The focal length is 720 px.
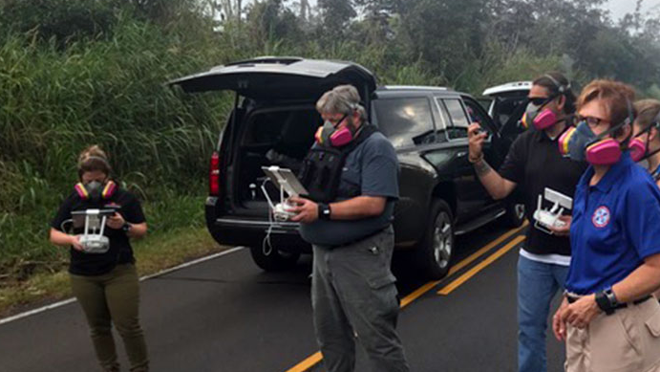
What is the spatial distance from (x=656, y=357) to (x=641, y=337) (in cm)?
10

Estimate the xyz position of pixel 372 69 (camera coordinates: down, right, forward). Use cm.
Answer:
(-313, 114, 1955)

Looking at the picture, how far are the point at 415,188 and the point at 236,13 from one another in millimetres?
11828

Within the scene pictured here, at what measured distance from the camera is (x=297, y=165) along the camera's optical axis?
21.6ft

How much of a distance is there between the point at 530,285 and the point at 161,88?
29.1 feet

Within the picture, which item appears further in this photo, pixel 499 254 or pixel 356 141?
pixel 499 254

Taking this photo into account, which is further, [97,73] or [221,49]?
[221,49]

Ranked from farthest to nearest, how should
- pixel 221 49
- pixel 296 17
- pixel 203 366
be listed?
pixel 296 17
pixel 221 49
pixel 203 366

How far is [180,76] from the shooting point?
39.1 feet

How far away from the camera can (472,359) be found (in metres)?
4.90

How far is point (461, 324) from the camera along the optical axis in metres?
5.63

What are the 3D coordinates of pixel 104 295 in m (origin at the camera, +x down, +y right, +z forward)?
(0.67, -1.38, 4.46)

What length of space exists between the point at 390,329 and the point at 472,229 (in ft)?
14.1

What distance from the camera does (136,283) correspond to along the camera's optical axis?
4472 millimetres

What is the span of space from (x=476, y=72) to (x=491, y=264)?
1828cm

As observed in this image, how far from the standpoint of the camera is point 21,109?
9.64m

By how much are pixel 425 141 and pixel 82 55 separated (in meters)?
6.93

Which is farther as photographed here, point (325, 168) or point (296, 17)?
point (296, 17)

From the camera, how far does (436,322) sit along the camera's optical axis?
5.69 metres

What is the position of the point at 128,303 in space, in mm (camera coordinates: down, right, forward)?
(713, -1221, 4407)

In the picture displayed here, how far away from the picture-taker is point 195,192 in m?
11.2

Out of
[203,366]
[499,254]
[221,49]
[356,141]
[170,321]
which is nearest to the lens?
[356,141]

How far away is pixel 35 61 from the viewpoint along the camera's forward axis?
433 inches
